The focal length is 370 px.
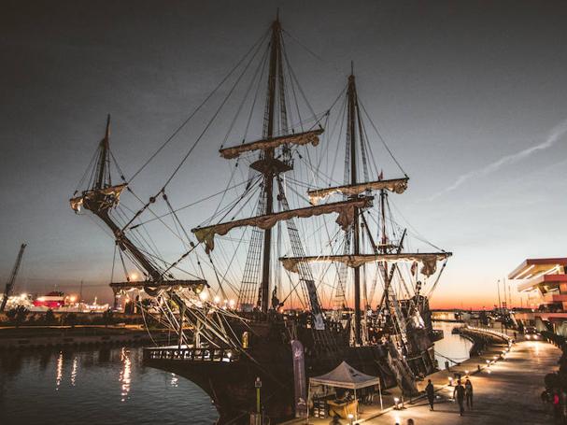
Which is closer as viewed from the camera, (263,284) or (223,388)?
(223,388)

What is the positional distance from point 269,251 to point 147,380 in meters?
24.3

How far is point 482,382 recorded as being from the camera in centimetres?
2225

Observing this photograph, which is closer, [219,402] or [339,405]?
[339,405]

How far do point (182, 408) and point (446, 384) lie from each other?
18.6 metres

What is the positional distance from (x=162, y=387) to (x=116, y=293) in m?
21.3

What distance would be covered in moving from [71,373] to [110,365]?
6374mm

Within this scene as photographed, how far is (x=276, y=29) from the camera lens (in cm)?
2534

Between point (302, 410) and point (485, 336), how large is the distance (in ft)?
214

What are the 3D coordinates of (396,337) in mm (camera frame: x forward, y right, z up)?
(25501, 7703, -8552)

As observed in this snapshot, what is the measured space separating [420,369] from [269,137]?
22632mm

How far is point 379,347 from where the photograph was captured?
27022 millimetres

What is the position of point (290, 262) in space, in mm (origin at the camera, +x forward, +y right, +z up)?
(31525, 535, -4301)

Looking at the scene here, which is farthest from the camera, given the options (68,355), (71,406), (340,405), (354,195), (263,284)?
(68,355)

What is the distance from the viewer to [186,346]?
20582 mm

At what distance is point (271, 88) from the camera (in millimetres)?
24578

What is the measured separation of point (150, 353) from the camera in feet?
62.0

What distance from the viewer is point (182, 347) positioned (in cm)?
1985

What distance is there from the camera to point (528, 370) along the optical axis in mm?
26403

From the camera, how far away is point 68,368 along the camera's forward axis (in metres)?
39.2

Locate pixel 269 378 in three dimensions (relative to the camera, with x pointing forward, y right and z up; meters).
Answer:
(17.83, -0.69, -8.04)

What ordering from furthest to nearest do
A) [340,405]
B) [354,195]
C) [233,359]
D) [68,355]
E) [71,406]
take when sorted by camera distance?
[68,355], [354,195], [71,406], [233,359], [340,405]
